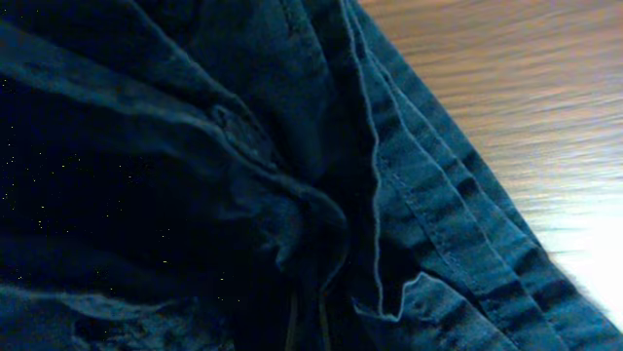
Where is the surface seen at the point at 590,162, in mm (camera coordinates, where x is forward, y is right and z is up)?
(76, 67, 3)

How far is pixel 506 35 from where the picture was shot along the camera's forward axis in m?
0.072

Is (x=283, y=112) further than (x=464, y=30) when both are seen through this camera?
Yes

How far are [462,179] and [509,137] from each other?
1.6cm

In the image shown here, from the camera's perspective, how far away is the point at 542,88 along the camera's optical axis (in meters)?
0.074

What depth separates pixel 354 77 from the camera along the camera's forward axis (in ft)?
0.285

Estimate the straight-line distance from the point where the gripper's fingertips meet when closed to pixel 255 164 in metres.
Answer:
0.041

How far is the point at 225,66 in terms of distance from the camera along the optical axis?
94 mm

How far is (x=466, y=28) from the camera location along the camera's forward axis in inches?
2.89

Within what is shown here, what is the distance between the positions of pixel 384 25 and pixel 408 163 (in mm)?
37

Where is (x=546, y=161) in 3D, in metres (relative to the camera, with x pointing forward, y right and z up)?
(0.078, 0.058, 0.004)

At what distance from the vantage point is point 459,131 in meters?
0.083

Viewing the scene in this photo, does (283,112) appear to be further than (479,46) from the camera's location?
Yes

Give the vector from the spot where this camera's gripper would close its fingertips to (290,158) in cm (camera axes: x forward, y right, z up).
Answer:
(0.2, -0.6, 3.9)

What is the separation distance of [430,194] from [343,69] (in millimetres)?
43

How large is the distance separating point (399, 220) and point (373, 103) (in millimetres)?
35

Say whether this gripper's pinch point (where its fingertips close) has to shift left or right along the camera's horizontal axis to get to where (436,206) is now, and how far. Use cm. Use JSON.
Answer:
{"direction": "right", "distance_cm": 3.7}

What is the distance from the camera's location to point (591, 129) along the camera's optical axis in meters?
0.074

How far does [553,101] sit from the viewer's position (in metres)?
0.074

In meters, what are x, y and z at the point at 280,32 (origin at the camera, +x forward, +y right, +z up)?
(0.088, -0.009, 0.040)

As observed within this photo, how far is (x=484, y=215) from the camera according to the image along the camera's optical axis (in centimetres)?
8.9

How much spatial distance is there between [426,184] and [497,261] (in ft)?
0.098

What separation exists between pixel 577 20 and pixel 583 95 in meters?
0.016
